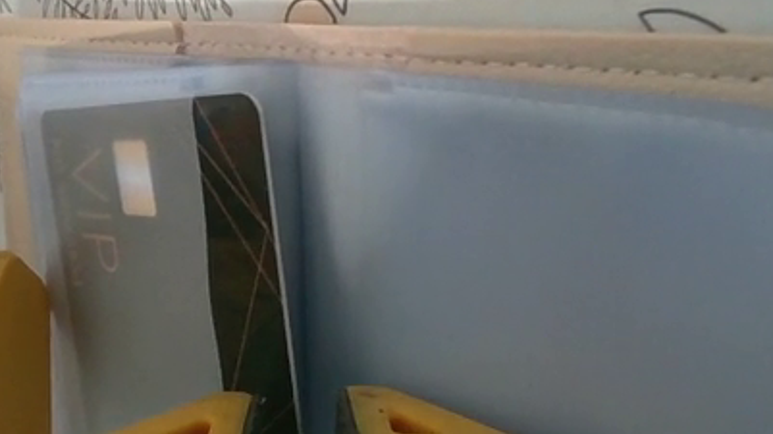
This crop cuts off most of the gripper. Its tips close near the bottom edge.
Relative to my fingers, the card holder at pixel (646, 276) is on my right.
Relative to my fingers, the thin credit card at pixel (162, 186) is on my left.
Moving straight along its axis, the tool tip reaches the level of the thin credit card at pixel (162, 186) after 2.4 cm.
